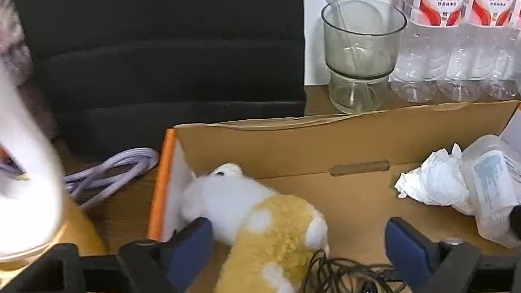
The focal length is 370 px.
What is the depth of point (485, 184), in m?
0.278
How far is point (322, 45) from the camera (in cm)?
39.8
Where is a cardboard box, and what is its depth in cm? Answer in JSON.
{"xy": [344, 163], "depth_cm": 33.7}
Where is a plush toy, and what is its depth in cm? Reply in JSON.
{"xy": [272, 231], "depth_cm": 23.6}
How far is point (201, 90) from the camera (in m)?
0.315
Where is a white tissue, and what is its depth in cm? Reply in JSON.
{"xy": [433, 184], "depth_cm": 30.4}
